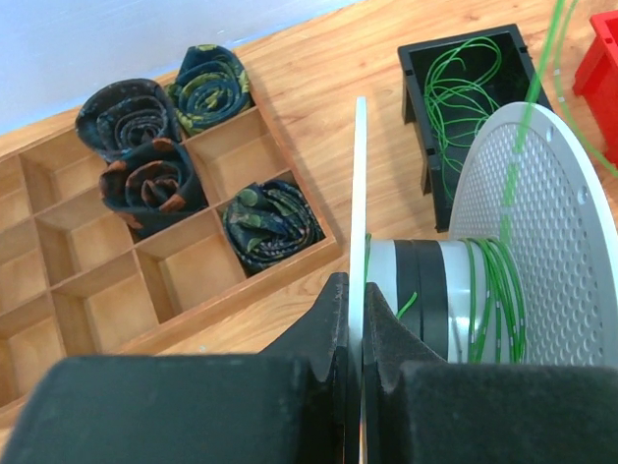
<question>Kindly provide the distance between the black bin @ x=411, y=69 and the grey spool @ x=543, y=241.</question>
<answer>Around 31.1 centimeters.</answer>
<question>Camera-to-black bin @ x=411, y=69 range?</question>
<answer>Around 39.7 centimeters.</answer>
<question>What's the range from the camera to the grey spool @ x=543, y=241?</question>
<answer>Around 12.9 centimeters.</answer>
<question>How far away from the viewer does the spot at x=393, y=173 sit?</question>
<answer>Around 44.9 centimeters.</answer>
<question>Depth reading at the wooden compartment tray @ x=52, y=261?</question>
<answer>Around 44.3 centimeters.</answer>
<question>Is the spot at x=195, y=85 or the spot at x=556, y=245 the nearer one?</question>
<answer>The spot at x=556, y=245.</answer>
